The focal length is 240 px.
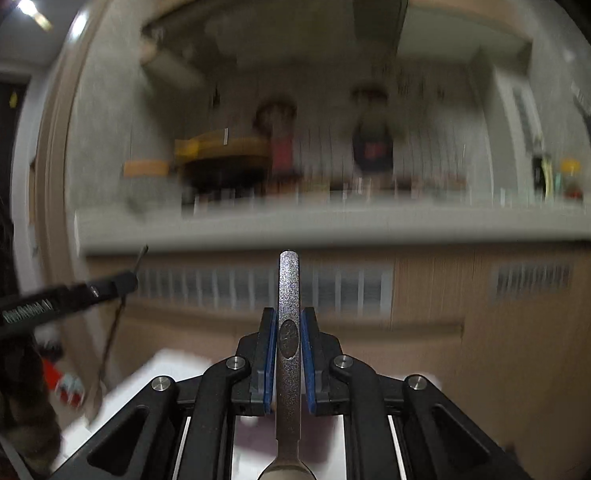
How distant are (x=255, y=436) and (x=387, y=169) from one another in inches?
36.41

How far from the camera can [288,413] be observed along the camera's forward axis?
95 millimetres

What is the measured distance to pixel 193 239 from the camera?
1.350ft

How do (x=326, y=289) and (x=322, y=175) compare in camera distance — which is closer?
(x=326, y=289)

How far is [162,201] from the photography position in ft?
2.97

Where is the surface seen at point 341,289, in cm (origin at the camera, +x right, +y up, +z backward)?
(7.5, -8.1, -39.2)

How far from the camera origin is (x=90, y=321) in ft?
1.70

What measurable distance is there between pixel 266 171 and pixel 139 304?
0.51 m

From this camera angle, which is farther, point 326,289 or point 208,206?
point 208,206

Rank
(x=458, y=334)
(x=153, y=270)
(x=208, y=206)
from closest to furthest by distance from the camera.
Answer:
1. (x=458, y=334)
2. (x=153, y=270)
3. (x=208, y=206)

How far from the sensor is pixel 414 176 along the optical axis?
0.86 m

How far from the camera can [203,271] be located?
1.451 feet

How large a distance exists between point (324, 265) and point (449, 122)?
35.04 inches

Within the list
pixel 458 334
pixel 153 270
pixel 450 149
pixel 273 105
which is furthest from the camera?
pixel 273 105

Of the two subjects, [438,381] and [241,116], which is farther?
[241,116]

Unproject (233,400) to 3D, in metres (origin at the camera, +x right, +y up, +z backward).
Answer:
(-0.019, -0.050, -0.063)

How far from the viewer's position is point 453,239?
0.34 meters

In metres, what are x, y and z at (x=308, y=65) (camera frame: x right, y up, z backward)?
(0.063, 0.766, -0.870)

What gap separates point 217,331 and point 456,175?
998mm

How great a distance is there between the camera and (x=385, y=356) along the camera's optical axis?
1.278 ft

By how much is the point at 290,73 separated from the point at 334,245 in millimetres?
899

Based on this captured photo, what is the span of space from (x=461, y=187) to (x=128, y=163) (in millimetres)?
1281

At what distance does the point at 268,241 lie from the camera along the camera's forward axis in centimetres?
40.6
